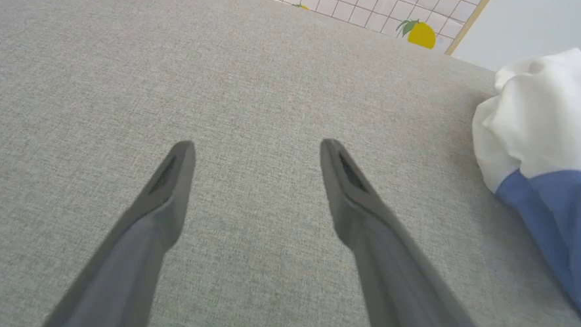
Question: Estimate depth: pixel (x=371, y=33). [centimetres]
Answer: 42.1

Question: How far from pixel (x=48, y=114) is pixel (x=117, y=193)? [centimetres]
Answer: 7.6

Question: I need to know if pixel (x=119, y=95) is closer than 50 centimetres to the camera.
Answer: Yes

